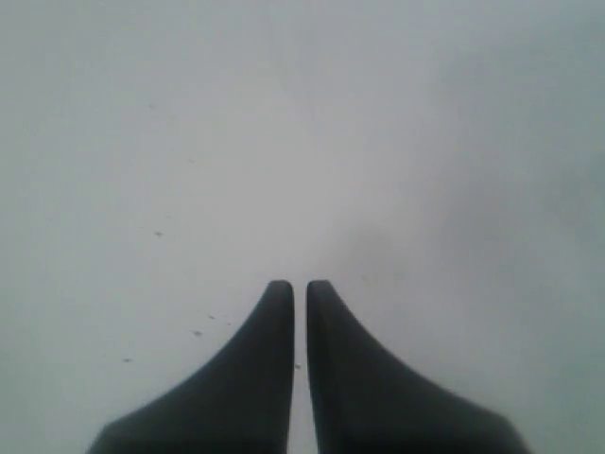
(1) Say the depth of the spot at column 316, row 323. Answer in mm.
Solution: roughly 92 millimeters
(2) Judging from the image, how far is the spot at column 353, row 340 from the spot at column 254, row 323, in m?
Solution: roughly 0.020 meters
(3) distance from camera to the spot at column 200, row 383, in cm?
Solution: roughly 6.9 centimeters
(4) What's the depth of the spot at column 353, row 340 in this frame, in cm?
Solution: roughly 8.6 centimeters
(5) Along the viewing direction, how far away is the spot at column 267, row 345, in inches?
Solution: roughly 3.3 inches
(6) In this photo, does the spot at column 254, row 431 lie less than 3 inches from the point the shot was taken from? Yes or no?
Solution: yes
